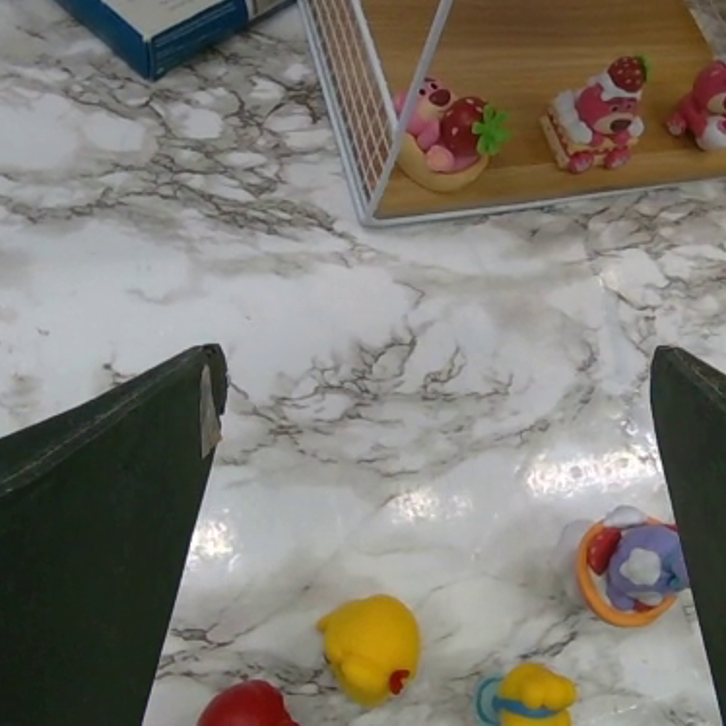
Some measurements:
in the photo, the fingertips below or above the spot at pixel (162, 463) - Above.
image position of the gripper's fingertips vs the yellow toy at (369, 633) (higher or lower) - Higher.
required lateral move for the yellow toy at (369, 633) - Left.
